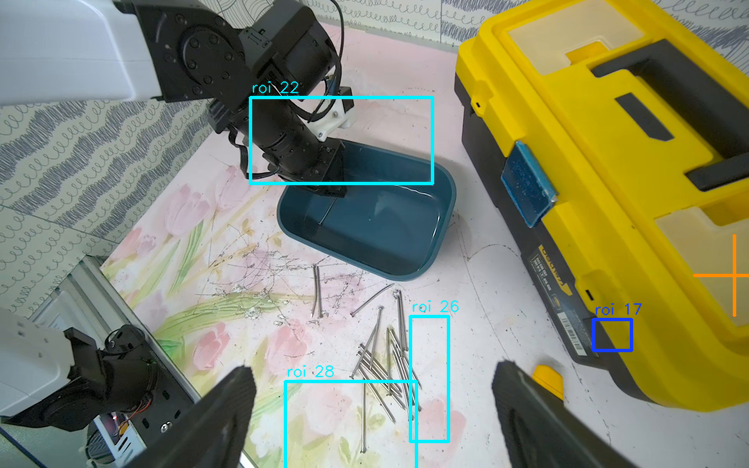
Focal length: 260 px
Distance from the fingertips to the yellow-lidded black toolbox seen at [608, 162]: 227 millimeters.
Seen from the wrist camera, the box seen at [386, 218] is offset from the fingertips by 21 millimeters to the right.
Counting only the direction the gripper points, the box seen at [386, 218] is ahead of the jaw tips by 318 millimeters.
